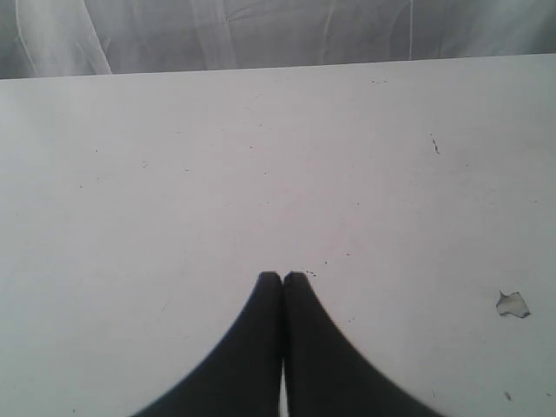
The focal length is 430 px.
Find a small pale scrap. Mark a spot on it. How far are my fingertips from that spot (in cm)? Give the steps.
Where the fingertips would meet: at (282, 303), depth ≈ 12.0 cm
Small pale scrap: at (513, 305), depth ≈ 29.9 cm
Ahead = object depth - fingertip depth = 29.9 - 12.0 = 17.9 cm
Right of the fingertips ≈ 16.2 cm
Down from the fingertips ≈ 4.8 cm
Total distance = sqrt(ahead^2 + right^2 + down^2) = sqrt(17.9^2 + 16.2^2 + 4.8^2) = 24.6 cm
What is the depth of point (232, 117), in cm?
56.4
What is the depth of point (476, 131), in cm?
49.0
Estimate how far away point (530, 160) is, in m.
0.438
